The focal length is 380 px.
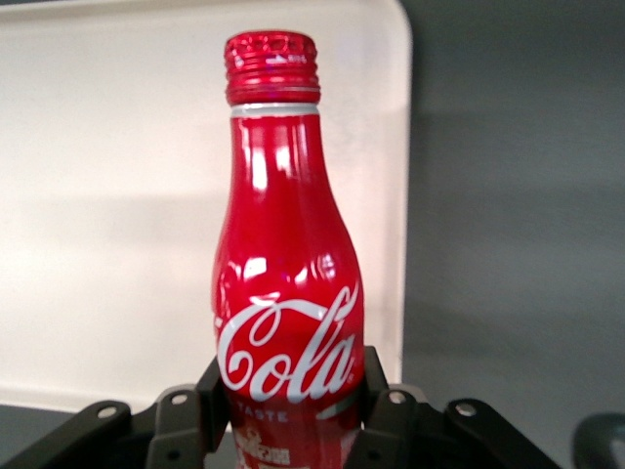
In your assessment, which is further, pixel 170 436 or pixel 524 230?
pixel 524 230

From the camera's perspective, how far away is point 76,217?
9.99 inches

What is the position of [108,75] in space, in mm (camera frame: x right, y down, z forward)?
(-129, -99, 232)

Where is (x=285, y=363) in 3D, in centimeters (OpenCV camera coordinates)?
(-1.0, 4.0, 11.6)

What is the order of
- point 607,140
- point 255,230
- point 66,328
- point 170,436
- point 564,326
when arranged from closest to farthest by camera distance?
point 170,436, point 255,230, point 607,140, point 564,326, point 66,328

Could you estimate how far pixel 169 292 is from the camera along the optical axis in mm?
254

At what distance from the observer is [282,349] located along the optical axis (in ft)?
0.38

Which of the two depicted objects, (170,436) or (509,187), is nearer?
(170,436)

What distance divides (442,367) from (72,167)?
0.893 feet

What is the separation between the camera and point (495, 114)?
0.20 meters

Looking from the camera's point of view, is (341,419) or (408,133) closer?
(341,419)

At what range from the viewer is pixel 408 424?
93 millimetres

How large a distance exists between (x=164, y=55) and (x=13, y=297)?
0.21 metres

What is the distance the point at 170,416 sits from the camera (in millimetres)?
98

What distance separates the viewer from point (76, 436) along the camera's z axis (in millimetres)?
91

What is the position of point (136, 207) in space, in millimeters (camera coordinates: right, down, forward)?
(-118, -18, 246)

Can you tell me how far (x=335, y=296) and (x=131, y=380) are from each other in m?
0.23

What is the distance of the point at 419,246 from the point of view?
0.728 ft

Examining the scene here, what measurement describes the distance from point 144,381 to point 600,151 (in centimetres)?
32.1

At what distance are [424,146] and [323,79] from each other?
68 millimetres

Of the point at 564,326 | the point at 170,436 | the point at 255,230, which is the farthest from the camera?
the point at 564,326

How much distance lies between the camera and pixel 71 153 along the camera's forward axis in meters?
0.24

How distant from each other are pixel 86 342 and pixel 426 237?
0.820 ft
